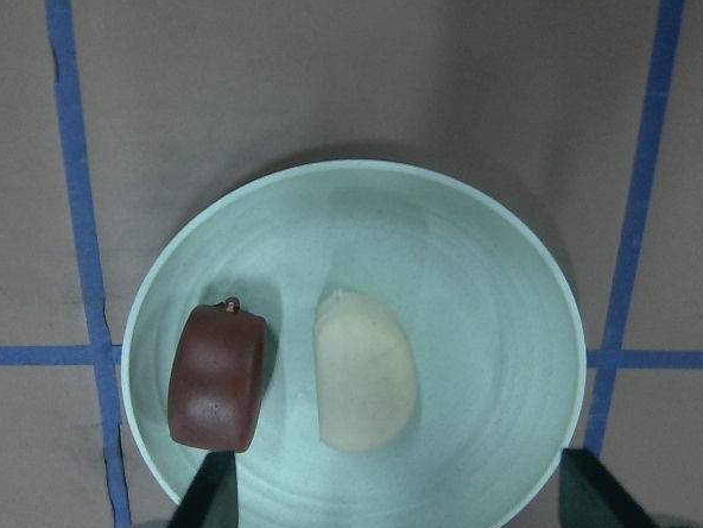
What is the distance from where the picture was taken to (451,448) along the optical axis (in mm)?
272

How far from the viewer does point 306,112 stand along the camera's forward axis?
0.745 feet

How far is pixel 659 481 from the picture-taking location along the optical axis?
285 mm

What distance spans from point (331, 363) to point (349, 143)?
9.1cm

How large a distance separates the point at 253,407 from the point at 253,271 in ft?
0.191

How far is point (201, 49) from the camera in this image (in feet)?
0.720

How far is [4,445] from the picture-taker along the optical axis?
10.73 inches

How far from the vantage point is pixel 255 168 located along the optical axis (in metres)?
0.234

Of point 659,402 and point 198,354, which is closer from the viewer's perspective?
point 198,354

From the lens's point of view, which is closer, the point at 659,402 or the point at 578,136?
the point at 578,136

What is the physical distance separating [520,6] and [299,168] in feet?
0.357

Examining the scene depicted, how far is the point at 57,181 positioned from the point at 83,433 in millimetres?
125

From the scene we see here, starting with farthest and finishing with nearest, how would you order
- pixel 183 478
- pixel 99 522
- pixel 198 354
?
pixel 99 522
pixel 183 478
pixel 198 354

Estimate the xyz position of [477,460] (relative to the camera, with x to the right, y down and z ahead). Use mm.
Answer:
(62, 97, 270)

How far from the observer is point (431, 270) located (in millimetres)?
245

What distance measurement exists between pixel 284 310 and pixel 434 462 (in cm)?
10.8

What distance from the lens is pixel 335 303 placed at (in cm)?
22.8

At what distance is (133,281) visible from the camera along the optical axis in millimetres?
248

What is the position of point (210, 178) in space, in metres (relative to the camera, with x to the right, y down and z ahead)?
(-0.060, -0.036, 0.235)

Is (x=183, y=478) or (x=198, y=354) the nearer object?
(x=198, y=354)

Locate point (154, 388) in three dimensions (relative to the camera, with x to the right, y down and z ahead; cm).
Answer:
(-8.8, 5.6, 24.7)

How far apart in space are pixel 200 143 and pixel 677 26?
20.0 centimetres

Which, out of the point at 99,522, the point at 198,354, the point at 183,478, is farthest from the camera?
the point at 99,522
